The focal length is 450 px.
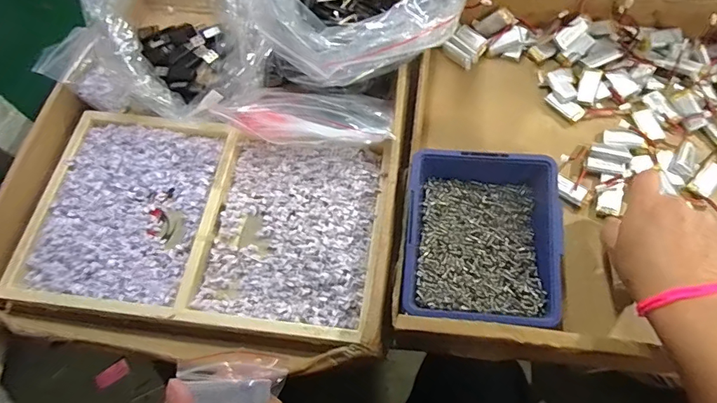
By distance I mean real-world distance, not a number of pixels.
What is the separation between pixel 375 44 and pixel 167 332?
0.990 feet

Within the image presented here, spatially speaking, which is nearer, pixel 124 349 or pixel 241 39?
pixel 124 349

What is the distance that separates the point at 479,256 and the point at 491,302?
0.04 m

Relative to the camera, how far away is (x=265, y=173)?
45.6cm

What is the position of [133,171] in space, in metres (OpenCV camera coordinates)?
(-0.222, -0.029, 0.461)

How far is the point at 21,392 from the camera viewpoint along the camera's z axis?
3.682 feet

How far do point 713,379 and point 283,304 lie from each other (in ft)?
1.01

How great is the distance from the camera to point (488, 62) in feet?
1.65

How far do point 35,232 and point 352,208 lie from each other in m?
0.29

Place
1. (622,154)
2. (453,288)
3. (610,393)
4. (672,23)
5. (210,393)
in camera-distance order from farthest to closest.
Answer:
(610,393), (672,23), (622,154), (453,288), (210,393)

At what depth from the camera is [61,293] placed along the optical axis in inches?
16.05

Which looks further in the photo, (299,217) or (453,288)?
(299,217)

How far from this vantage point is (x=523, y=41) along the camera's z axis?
490mm

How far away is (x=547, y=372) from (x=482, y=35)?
86.7 cm

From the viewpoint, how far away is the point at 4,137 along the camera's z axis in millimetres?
433

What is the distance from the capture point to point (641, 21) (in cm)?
47.7

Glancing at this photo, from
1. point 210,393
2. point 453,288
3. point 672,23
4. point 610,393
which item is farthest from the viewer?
point 610,393

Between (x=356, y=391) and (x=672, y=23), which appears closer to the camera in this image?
(x=672, y=23)

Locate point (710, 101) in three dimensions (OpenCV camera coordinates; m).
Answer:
(0.352, -0.100, 0.431)

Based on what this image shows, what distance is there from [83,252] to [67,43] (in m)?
0.23

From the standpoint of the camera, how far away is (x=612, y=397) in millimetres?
960

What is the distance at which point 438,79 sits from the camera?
0.50 metres

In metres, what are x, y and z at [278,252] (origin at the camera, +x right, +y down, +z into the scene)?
(-0.073, 0.047, 0.419)
